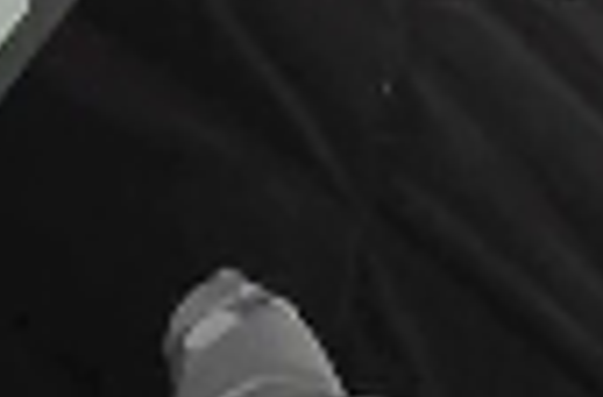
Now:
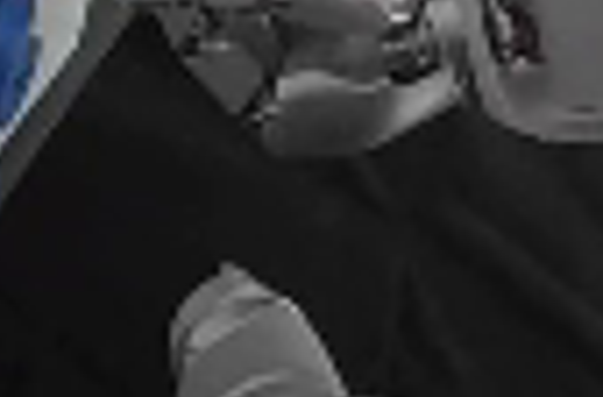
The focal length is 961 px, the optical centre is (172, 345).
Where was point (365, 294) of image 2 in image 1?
[322, 275]
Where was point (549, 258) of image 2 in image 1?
[508, 246]
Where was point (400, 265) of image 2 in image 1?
[357, 248]
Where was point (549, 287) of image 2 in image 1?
[507, 274]
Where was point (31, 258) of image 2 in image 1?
out of view
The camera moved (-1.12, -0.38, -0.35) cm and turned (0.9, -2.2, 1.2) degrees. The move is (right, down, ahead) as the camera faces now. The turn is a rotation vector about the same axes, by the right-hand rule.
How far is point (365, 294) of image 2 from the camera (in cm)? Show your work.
Match in image 1: (322, 275)
Lens distortion: too large to triangulate
Depth by eye ≈ 119.8 cm
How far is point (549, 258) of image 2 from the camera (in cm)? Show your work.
Match in image 1: (508, 246)
Lens distortion: too large to triangulate
Depth by eye ≈ 141.7 cm
